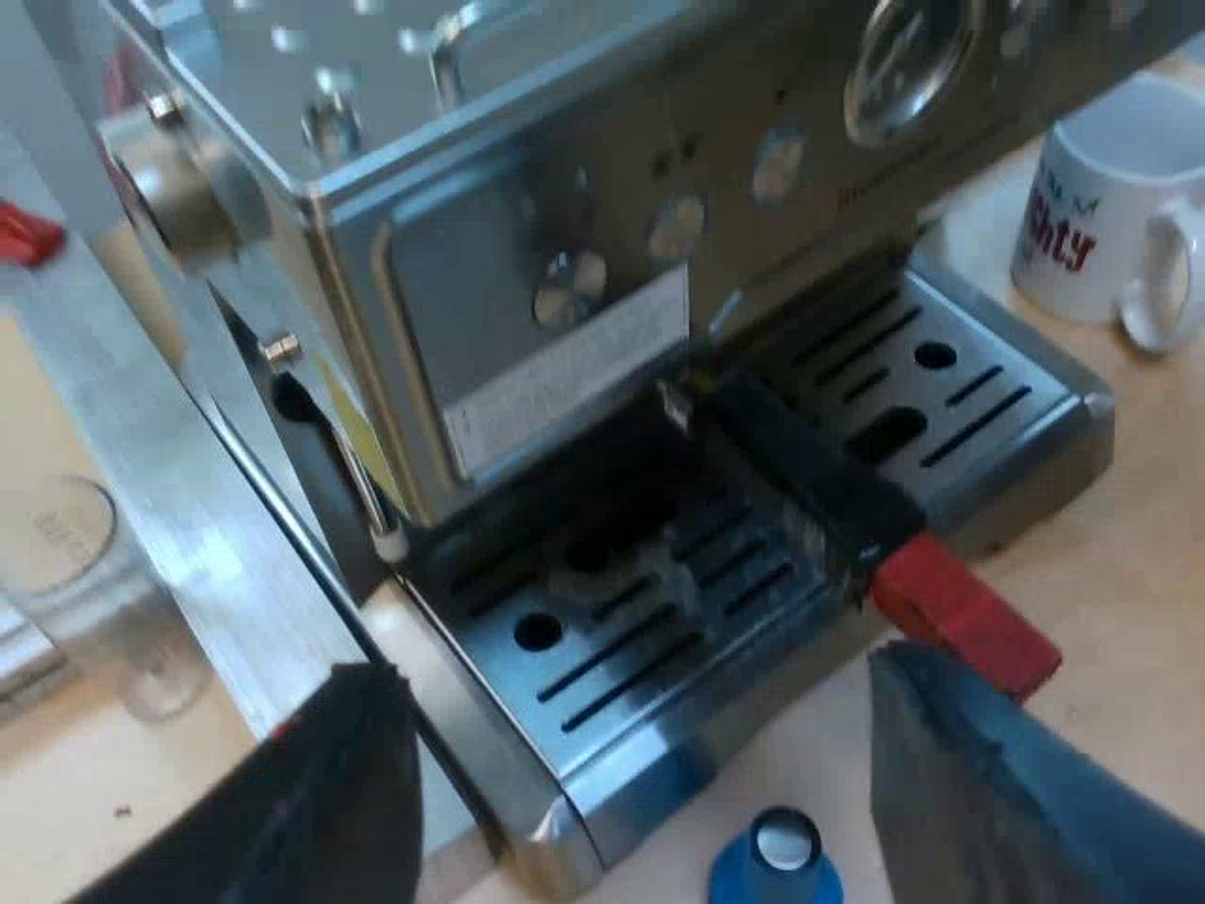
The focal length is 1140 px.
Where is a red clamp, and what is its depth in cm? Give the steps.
Position in the image: (31, 240)
Opposite edges: (14, 262), (34, 215)
Size in pixels = √((34 - 14)² + (262 - 215)²) = 51 px
Actual size ≈ 2.7 cm
Distance from the camera = focal length × actual size / size in pixels = 1140 × 2.7 / 51 = 60.4 cm
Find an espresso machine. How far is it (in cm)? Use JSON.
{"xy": [482, 234], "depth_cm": 22.1}
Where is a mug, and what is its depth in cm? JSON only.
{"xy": [1111, 243], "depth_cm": 55.3}
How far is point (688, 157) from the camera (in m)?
0.245
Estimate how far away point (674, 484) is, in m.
0.486
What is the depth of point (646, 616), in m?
0.449
